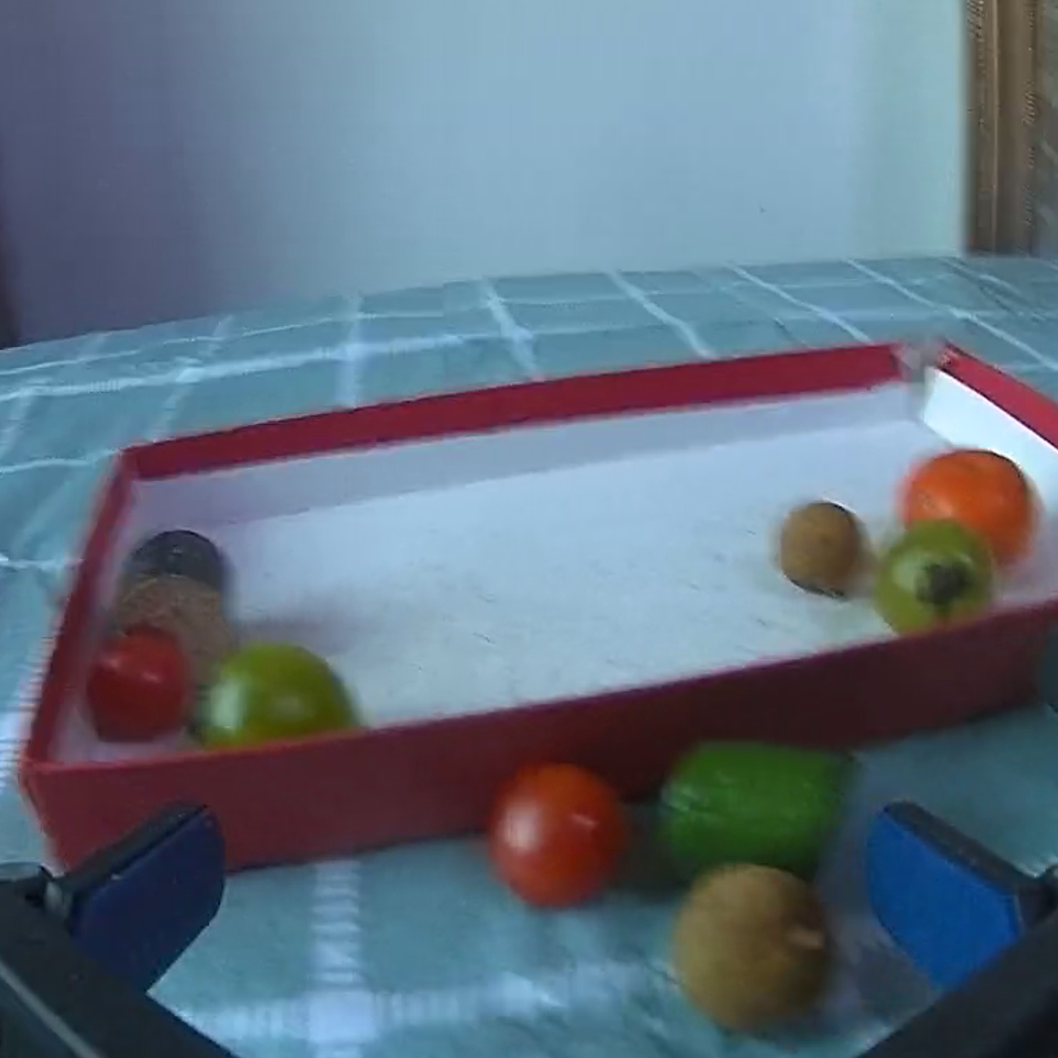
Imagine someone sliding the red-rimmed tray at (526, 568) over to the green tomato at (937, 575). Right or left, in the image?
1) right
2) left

1

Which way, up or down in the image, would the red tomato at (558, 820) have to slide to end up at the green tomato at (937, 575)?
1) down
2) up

2

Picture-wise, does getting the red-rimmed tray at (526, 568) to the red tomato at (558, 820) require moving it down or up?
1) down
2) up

1

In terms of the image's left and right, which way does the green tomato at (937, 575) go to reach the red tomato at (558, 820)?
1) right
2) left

2

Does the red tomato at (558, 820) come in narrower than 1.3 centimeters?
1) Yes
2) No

2

